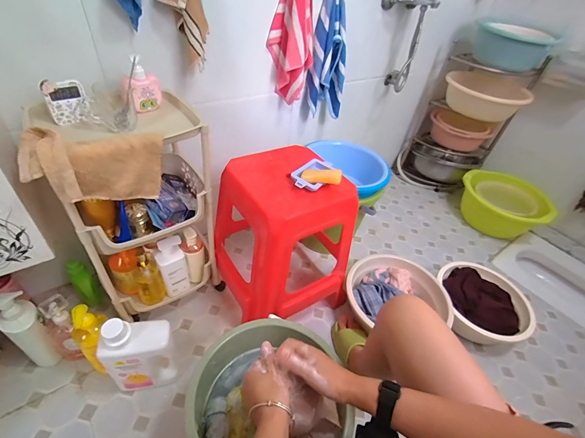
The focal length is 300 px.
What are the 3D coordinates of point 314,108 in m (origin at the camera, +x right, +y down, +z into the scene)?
(0.079, -0.400, 1.099)

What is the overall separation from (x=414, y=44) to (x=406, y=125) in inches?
20.02

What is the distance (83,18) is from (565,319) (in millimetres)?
1773

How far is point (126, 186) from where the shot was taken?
58.9 cm

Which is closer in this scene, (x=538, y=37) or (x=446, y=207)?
(x=538, y=37)

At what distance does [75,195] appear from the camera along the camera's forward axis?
523 millimetres

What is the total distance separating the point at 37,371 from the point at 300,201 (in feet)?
2.720

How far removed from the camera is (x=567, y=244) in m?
1.470

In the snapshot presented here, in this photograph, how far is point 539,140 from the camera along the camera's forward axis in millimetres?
1558

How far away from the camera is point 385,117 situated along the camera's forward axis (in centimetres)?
158.6

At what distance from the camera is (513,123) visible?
155.8cm

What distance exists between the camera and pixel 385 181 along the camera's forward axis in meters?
1.042

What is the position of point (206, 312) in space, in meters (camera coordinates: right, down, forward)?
(-0.290, 0.317, 0.995)

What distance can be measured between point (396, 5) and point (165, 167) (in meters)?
0.998

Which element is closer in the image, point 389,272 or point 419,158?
point 389,272

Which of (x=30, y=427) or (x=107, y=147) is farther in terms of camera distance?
(x=30, y=427)

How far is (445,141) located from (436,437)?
1557 millimetres

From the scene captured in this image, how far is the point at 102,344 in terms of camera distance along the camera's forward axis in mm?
639

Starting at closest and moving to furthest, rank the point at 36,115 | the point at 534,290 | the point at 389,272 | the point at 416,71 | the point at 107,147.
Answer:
the point at 107,147 → the point at 36,115 → the point at 389,272 → the point at 534,290 → the point at 416,71

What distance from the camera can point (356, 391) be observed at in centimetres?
41.2

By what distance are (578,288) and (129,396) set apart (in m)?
1.782

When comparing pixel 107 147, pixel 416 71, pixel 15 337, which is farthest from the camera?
pixel 416 71

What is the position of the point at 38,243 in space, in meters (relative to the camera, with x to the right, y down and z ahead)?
(-0.512, 0.051, 0.598)
